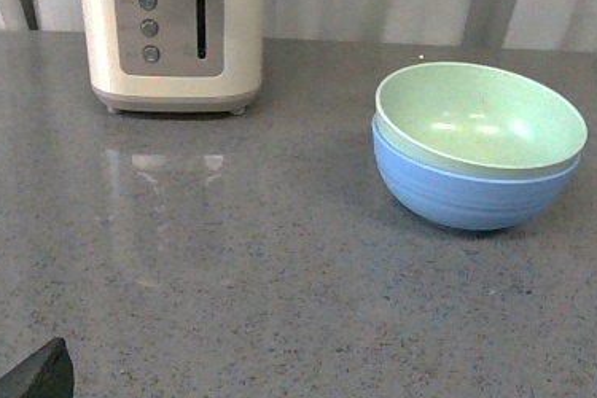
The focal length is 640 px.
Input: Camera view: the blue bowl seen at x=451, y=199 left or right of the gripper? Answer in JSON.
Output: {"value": "right"}
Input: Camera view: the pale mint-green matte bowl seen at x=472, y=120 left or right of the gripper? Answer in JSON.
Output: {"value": "right"}
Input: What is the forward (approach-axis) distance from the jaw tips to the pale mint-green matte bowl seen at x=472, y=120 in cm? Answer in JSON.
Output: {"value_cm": 38.8}
